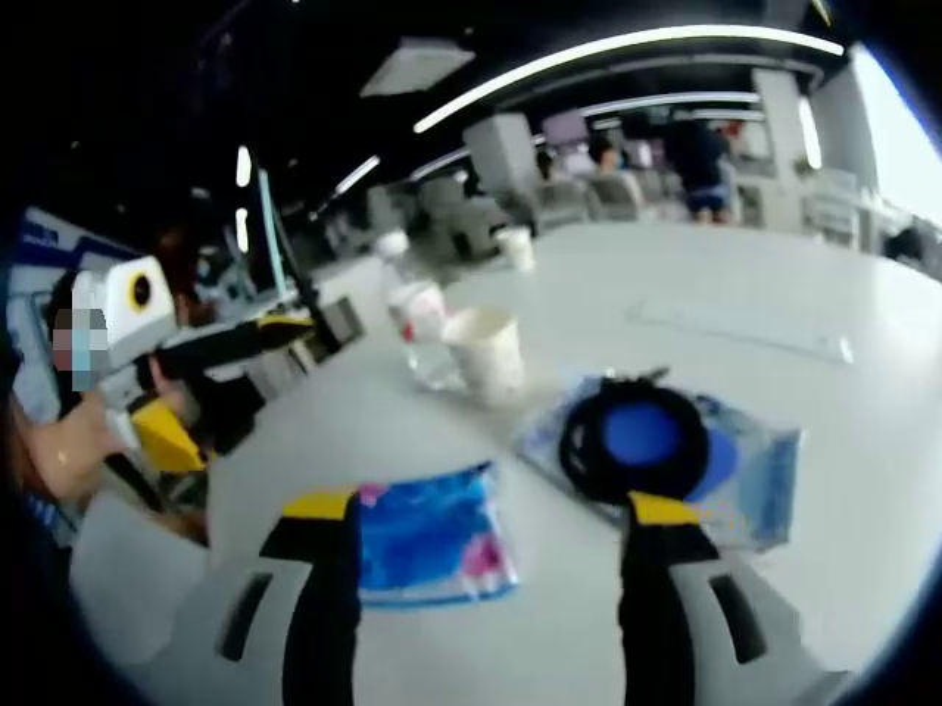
Q: The paper cup at (x=489, y=383) — how wide is it in reality?
A: 54 millimetres
Q: For my lab report, what is the width of the bottle?
A: 58 millimetres
Q: How long is the paper cup at (x=489, y=383) in reality?
A: 94 millimetres
Q: Estimate how far from the lens the bottle is.
A: 299 millimetres
